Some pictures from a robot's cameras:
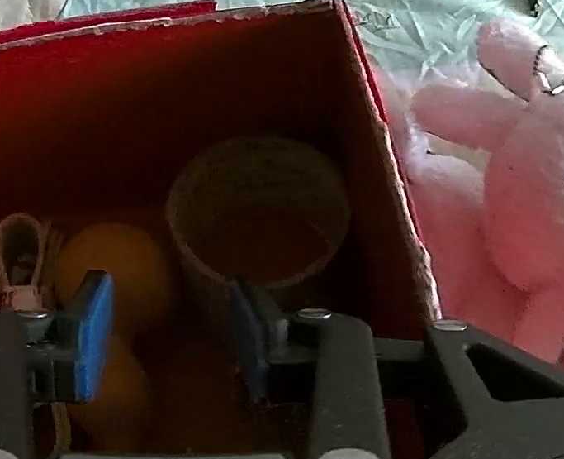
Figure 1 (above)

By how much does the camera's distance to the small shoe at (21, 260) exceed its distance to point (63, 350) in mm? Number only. 178
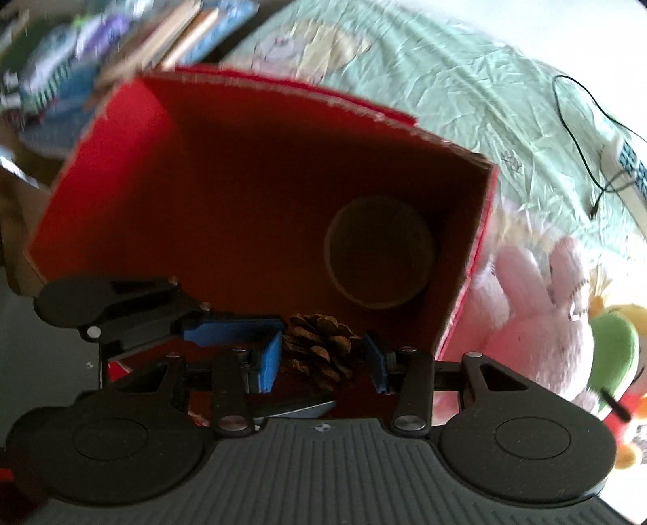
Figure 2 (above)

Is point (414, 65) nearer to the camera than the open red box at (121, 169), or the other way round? open red box at (121, 169)
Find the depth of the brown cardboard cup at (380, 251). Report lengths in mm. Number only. 242
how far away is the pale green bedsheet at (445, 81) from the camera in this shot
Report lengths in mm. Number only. 304
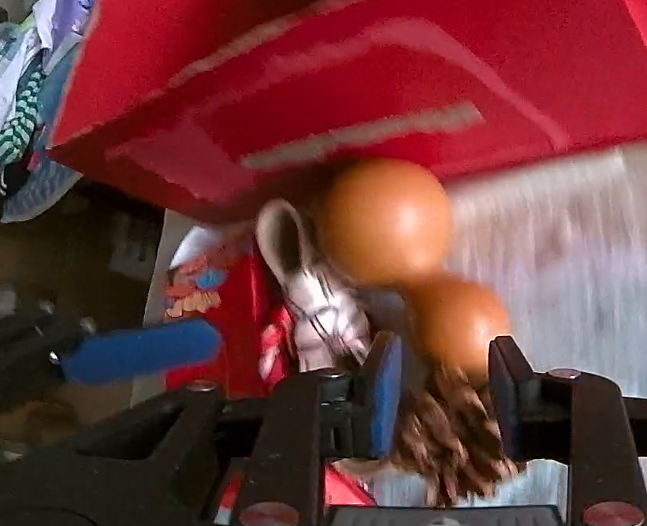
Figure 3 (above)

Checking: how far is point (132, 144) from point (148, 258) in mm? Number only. 1228
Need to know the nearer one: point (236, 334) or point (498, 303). point (498, 303)
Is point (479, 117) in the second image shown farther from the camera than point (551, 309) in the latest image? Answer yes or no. yes
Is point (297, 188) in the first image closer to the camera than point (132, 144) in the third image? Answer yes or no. no
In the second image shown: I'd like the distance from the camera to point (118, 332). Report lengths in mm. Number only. 128
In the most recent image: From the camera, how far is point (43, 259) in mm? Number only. 1227
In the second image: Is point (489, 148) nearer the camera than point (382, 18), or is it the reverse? point (489, 148)
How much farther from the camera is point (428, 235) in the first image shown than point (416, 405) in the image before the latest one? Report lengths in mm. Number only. 189
